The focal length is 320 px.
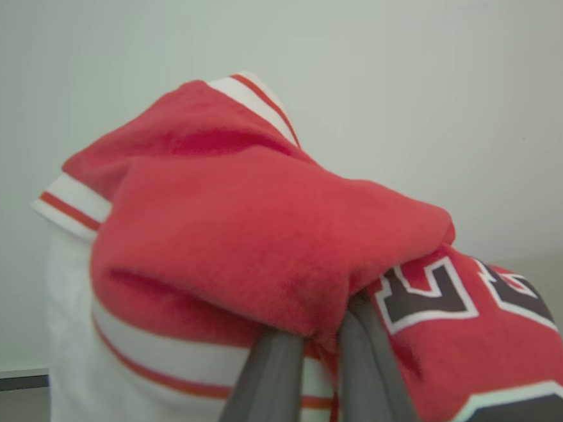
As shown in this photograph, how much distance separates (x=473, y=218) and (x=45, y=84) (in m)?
1.016

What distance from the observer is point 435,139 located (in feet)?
2.295

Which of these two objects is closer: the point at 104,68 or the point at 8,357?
the point at 104,68

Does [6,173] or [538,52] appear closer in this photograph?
[538,52]

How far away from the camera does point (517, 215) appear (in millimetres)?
731

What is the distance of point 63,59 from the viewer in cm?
70.4

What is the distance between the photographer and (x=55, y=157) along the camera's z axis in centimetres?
75.6

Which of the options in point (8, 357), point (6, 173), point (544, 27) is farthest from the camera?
point (8, 357)

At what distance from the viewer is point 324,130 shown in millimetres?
713

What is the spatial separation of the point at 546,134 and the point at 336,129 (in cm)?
52.1

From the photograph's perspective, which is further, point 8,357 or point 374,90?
point 8,357

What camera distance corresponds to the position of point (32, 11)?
68.2 cm

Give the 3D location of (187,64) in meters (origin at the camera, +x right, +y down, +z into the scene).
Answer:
(-0.193, -0.303, 0.697)

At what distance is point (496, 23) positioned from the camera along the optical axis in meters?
0.631

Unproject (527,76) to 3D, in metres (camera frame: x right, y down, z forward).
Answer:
(0.563, -0.315, 0.651)

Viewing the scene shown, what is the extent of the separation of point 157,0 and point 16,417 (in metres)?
1.036

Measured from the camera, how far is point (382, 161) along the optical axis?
0.720 metres

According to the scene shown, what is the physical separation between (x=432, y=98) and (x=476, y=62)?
4.88 inches

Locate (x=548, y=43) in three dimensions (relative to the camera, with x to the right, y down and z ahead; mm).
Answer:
(602, -387, 631)

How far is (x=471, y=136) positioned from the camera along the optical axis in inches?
27.26

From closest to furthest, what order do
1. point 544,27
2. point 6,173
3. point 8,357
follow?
point 544,27 → point 6,173 → point 8,357

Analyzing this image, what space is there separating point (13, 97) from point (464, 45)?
3.188ft

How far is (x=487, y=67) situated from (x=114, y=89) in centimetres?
81.0
